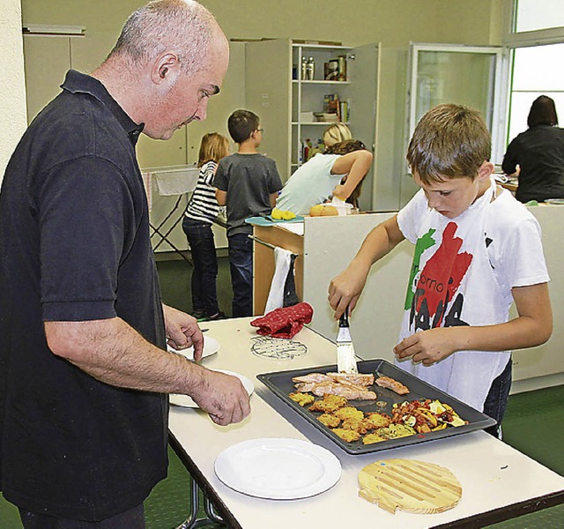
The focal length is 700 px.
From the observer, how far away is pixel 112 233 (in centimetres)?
95

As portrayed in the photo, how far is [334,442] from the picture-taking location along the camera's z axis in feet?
4.28

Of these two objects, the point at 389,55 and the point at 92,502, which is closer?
the point at 92,502

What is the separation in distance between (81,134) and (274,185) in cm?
317

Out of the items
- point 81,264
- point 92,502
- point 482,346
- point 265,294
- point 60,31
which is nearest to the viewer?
point 81,264

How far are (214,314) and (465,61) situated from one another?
3786 mm

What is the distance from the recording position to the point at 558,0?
6.44 meters

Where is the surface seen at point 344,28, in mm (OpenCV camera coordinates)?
(654, -2482, 7352)

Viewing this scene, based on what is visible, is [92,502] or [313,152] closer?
[92,502]

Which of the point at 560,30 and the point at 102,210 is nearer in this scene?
the point at 102,210

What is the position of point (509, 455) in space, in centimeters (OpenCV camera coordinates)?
(43, 36, 133)

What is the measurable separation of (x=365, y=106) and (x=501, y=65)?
145 cm

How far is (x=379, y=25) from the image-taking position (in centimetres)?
750

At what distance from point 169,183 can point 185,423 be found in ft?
15.3

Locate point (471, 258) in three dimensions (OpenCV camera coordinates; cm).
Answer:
(44, -1, 164)

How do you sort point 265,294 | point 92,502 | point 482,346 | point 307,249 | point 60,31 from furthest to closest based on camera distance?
point 60,31 > point 265,294 > point 307,249 > point 482,346 > point 92,502

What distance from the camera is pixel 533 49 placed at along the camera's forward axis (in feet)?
22.3

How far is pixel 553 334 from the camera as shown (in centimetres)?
348

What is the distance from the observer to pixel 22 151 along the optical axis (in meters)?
1.04

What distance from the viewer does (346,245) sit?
3166 mm

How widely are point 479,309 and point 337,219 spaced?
155 centimetres

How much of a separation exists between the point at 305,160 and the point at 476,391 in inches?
204

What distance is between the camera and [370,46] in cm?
637
